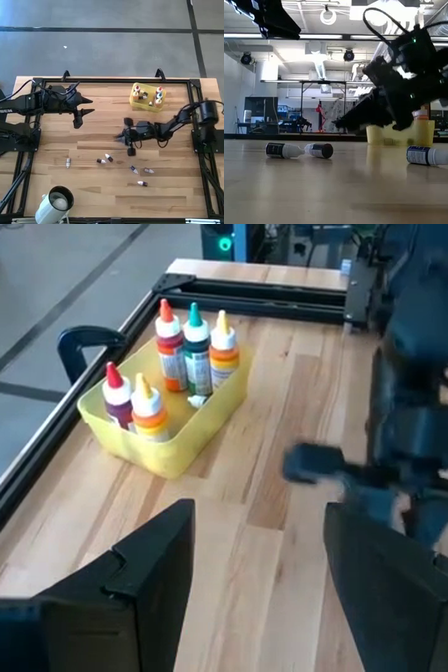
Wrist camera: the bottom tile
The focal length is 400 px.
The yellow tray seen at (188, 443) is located 13 in from the end effector's fingertips.
